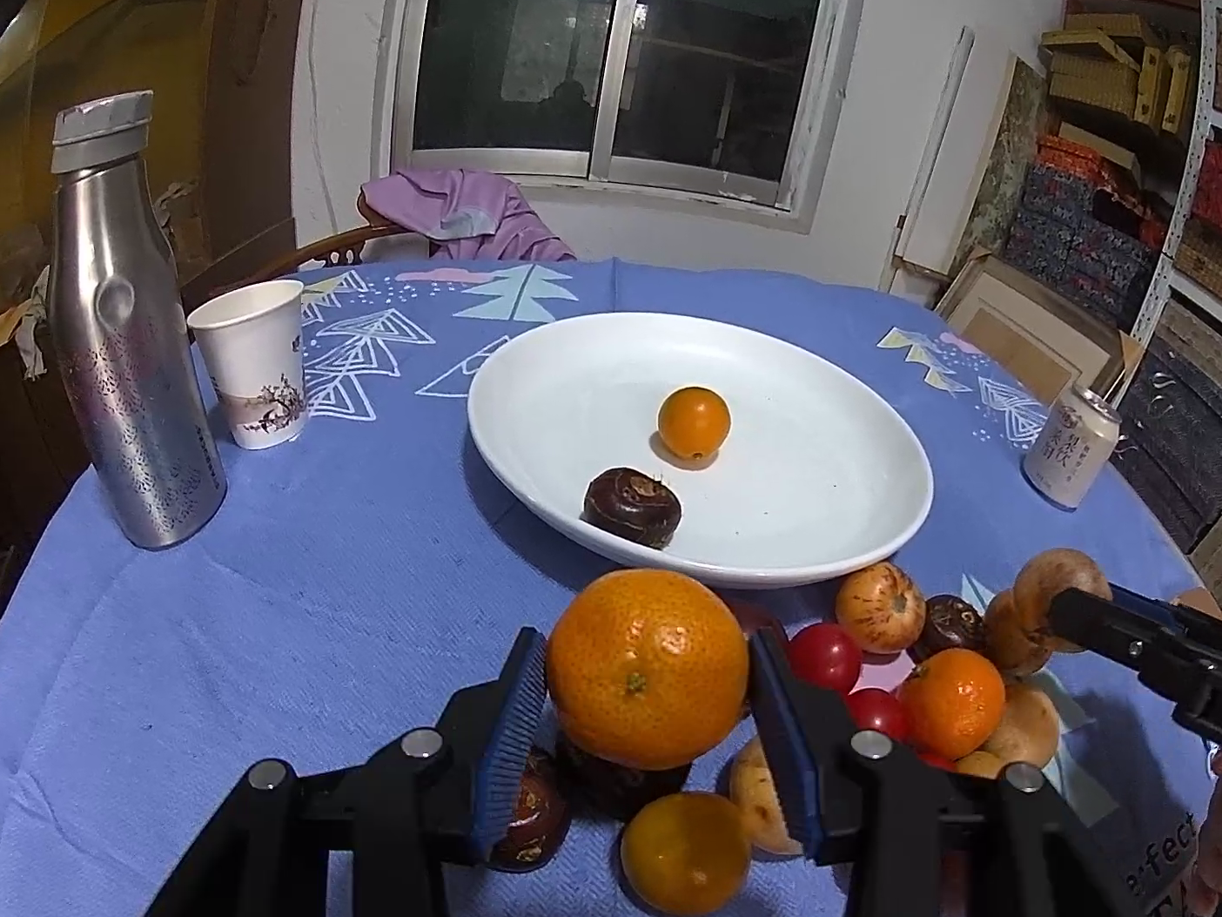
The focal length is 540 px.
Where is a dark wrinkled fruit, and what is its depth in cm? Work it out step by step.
Location: (626, 504)
Edge pixels: (589, 484), (675, 528)
Size in pixels = √((675 - 589)² + (528 - 484)²) = 97 px
True size ≈ 4.0 cm
Depth = focal length · true size / size in pixels = 540 · 4.0 / 97 = 22.3 cm
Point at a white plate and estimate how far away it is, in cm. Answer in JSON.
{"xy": [819, 484], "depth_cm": 29.0}
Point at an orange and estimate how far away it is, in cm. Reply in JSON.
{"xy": [645, 653], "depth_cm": 10.4}
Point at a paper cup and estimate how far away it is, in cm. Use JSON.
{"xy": [244, 331], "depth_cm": 20.5}
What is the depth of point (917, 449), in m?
0.281
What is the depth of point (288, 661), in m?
0.166
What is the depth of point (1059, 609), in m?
0.143
